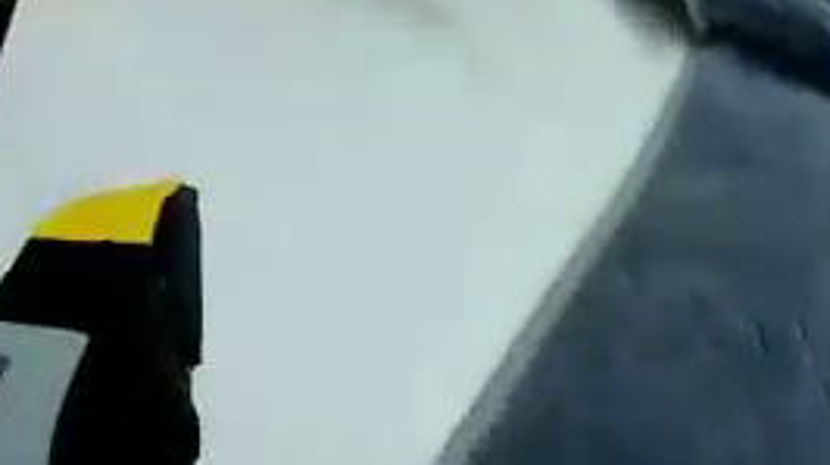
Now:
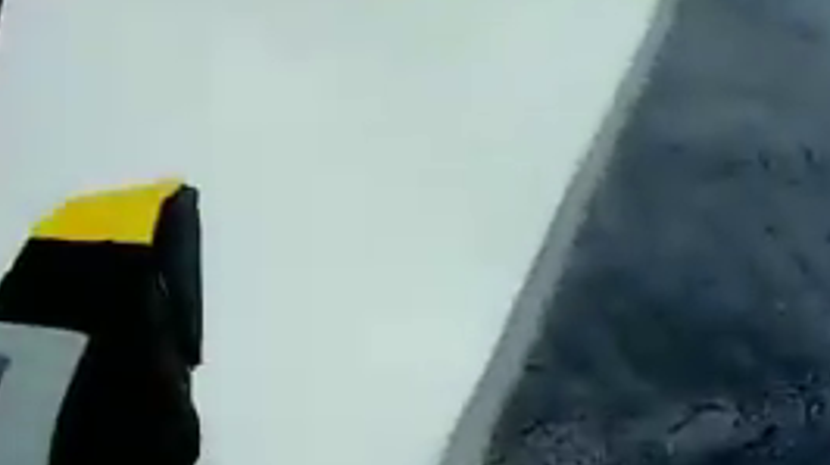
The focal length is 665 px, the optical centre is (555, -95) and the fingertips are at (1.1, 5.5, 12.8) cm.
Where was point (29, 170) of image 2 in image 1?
[16, 216]
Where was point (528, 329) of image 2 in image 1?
out of view
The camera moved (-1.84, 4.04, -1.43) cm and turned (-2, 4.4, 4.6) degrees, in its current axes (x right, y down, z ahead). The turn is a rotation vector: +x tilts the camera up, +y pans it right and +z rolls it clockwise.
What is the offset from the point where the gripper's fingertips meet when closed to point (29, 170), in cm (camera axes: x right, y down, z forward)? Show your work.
Same point in image 1: (16, 216)
Lens distortion: too large to triangulate
Estimated depth ≈ 14.7 cm
Right of the camera ≈ -16.6 cm
Down from the camera ≈ 8.3 cm
Offset = (right, down, depth) - fingertips = (-16.6, 8.3, 14.7) - (1.1, 5.5, 12.8) = (-17.7, 2.8, 1.9) cm
Would closing now pinch that exact spot? no
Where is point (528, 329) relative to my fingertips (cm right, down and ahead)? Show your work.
Same point in image 1: out of view, so can't triangulate
Estimated depth ≈ 13.9 cm
Right of the camera ≈ -0.7 cm
Down from the camera ≈ 10.4 cm
Offset = (right, down, depth) - fingertips = (-0.7, 10.4, 13.9) - (1.1, 5.5, 12.8) = (-1.8, 4.9, 1.1) cm
Would closing now pinch that exact spot? no
